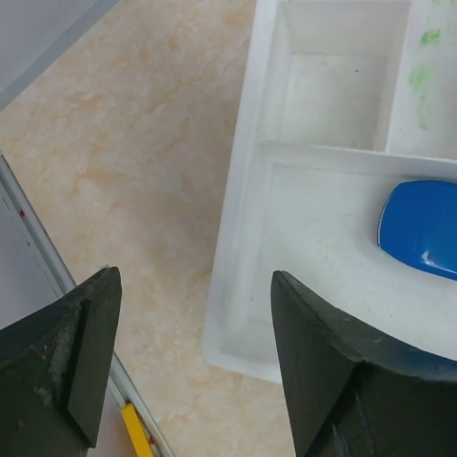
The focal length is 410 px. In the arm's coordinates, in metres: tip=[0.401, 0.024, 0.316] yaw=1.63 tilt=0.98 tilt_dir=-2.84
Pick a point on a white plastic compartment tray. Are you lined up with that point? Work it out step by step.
White plastic compartment tray: pixel (338, 105)
Where the gripper would land if lowered straight down: (216, 278)
Error right in the image: about 0.051 m
Error up in the image: about 0.091 m
Image right, in the arm's axes = (cos(yaw), sin(yaw)) = (cos(1.63), sin(1.63)) = (-0.059, 0.998)
Image up, in the arm's axes = (-sin(yaw), cos(yaw)) = (-0.998, -0.059)
Move = error right * image right + error up * image up = 0.051 * (-0.059, 0.998) + 0.091 * (-0.998, -0.059) = (-0.094, 0.046) m
Goal = tip + move = (0.401, 0.024) + (-0.094, 0.046) = (0.307, 0.070) m
Length of the move = sqrt((-0.094)^2 + 0.046^2) = 0.105 m
Lined up (within 0.02 m)? 0.105 >= 0.02, so no
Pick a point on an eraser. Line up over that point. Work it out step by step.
Eraser: pixel (447, 221)
Where the gripper would land if lowered straight down: (216, 278)
Error right in the image: about 0.097 m
Error up in the image: about 0.025 m
Image right, in the arm's axes = (cos(yaw), sin(yaw)) = (cos(1.63), sin(1.63)) = (-0.059, 0.998)
Image up, in the arm's axes = (-sin(yaw), cos(yaw)) = (-0.998, -0.059)
Move = error right * image right + error up * image up = 0.097 * (-0.059, 0.998) + 0.025 * (-0.998, -0.059) = (-0.031, 0.095) m
Goal = tip + move = (0.401, 0.024) + (-0.031, 0.095) = (0.370, 0.119) m
Length of the move = sqrt((-0.031)^2 + 0.095^2) = 0.100 m
Lined up already (within 0.02 m)? 0.100 >= 0.02, so no
